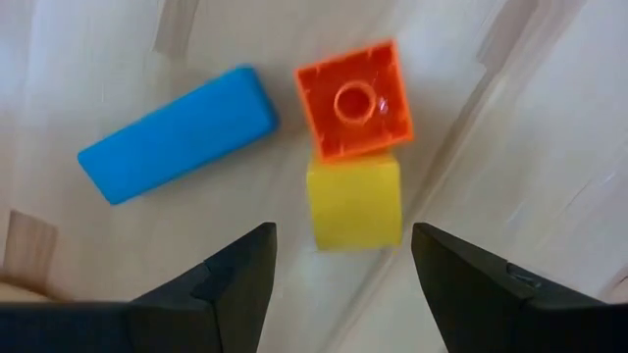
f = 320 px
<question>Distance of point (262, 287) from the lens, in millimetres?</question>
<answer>About 88 millimetres.</answer>
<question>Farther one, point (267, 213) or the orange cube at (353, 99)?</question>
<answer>My answer is point (267, 213).</answer>
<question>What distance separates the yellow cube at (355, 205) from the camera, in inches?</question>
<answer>About 4 inches from the camera.</answer>
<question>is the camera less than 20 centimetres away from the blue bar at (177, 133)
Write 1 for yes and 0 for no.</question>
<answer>1</answer>
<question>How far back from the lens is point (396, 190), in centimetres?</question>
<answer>Point (396, 190) sits about 10 centimetres away.</answer>
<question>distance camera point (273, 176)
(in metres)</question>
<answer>0.13 metres from the camera.</answer>
